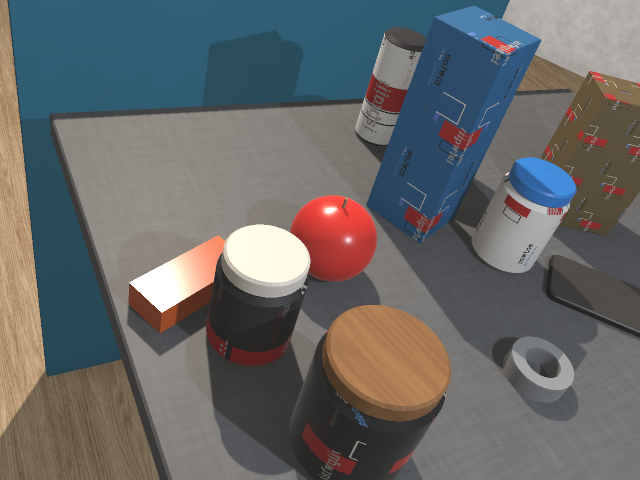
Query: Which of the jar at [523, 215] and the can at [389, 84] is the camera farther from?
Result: the can
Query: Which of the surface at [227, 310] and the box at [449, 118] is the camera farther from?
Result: the box at [449, 118]
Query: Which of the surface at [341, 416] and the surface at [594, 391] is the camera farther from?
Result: the surface at [594, 391]
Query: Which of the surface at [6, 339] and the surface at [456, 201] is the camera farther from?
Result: the surface at [6, 339]
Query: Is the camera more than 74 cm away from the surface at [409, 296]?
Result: no
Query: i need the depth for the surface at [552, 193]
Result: 56.8 cm
